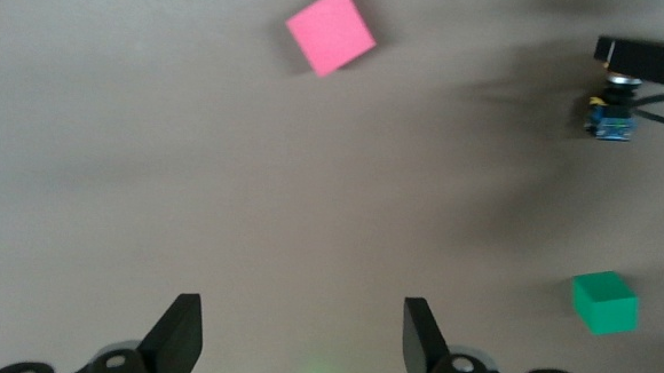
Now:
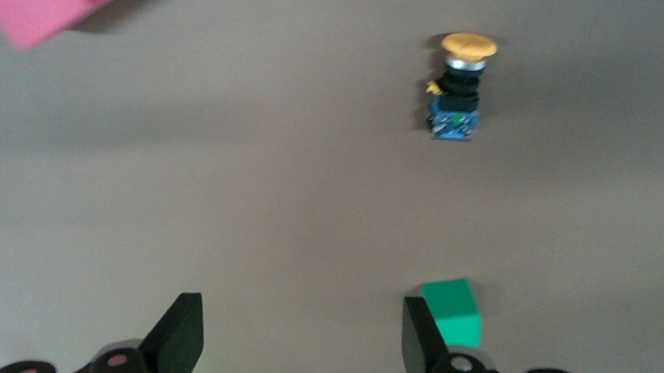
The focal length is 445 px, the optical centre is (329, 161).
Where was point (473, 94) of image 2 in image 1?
[631, 103]
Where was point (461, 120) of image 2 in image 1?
[621, 125]
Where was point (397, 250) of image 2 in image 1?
[556, 243]
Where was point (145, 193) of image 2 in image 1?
[356, 197]
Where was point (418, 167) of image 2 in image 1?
[577, 168]
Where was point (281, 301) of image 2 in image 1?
[452, 295]
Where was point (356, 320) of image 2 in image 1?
[515, 314]
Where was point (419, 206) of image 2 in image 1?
[577, 203]
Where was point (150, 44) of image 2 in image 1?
[382, 77]
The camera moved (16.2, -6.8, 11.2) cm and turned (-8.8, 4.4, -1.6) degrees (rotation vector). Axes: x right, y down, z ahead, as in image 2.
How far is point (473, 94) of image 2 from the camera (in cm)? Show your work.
In image 1: (631, 103)
Lens distortion: small
Corrected for the turn = (631, 103) rotated by (8.8, -4.4, 1.6) degrees = (594, 44)
Parallax in x = 594 - 473 = 121 px
Pixels from centre = 594 - 329 = 265 px
Depth = (focal length * move right - pixels from centre * move ahead) / parallax = (445 * 16.2 - 265 * 11.2) / 121 = (7209 - 2968) / 121 = 4241 / 121 = 35.0 cm
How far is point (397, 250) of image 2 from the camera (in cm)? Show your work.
In image 1: (556, 243)
Lens distortion: small
Corrected for the turn = (556, 243) rotated by (8.8, -4.4, 1.6) degrees = (510, 178)
Parallax in x = 510 - 397 = 113 px
Pixels from centre = 510 - 329 = 181 px
Depth = (focal length * move right - pixels from centre * move ahead) / parallax = (445 * 16.2 - 181 * 11.2) / 113 = (7209 - 2027.2) / 113 = 5181.8 / 113 = 45.9 cm
